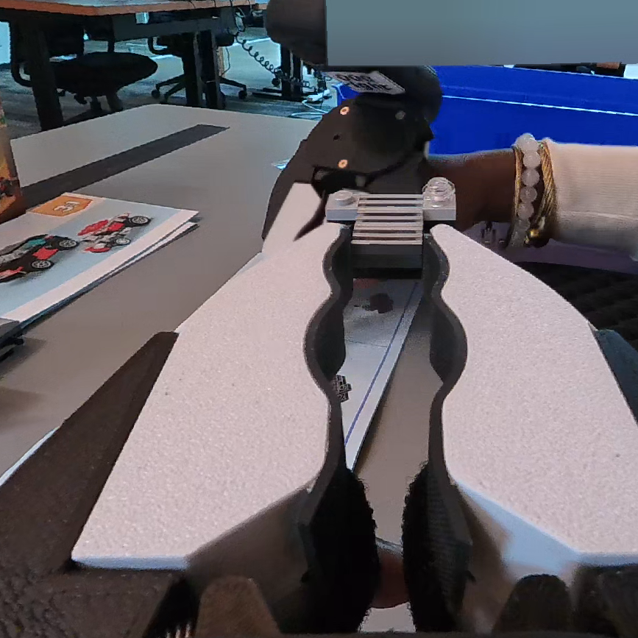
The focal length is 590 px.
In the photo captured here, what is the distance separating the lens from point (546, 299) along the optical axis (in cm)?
9.7

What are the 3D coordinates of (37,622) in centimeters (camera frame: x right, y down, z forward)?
(-2.6, 2.9, 6.4)

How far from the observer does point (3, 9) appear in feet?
7.682

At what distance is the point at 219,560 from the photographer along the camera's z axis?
0.067 meters

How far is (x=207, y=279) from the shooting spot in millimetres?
403

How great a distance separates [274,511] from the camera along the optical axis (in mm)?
70

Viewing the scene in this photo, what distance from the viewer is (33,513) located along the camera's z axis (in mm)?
74

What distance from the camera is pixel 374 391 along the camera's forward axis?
291mm

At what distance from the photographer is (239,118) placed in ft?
2.753

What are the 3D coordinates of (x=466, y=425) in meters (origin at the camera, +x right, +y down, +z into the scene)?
(0.020, 0.014, 0.077)

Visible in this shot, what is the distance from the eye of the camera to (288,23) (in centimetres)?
27.1
